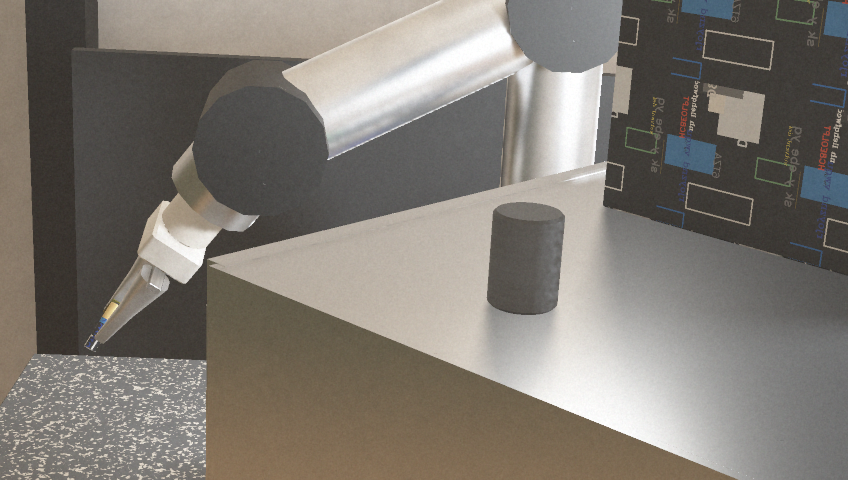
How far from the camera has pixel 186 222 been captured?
107.3 centimetres

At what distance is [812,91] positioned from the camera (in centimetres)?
54.0

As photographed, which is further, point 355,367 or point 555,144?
point 555,144

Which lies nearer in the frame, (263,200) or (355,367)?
(355,367)

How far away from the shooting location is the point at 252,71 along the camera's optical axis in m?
1.04

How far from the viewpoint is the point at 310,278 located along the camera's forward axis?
506 millimetres

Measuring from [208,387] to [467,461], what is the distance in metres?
0.14

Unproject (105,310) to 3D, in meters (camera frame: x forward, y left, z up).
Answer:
(1.162, 0.275, -0.061)

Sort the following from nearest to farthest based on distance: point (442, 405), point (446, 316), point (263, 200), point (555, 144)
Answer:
point (442, 405) < point (446, 316) < point (263, 200) < point (555, 144)

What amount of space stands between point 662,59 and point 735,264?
98 mm

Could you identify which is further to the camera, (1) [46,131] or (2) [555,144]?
(1) [46,131]

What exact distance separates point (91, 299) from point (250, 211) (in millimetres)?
687

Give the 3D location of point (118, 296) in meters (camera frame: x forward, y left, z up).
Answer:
(1.156, 0.262, -0.048)

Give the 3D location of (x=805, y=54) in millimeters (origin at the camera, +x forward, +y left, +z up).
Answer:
(539, -153, 74)

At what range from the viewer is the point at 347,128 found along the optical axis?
3.404 feet

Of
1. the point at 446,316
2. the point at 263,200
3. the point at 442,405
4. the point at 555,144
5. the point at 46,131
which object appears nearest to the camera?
the point at 442,405

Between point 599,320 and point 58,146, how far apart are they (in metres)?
2.71

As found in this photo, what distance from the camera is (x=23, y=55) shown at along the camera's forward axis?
317.7 centimetres

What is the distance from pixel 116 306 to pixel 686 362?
0.79 meters

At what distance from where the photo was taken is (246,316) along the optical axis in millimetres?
504

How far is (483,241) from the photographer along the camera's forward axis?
56.2 cm

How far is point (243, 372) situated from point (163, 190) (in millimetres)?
1123

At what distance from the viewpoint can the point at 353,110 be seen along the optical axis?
1.03 metres
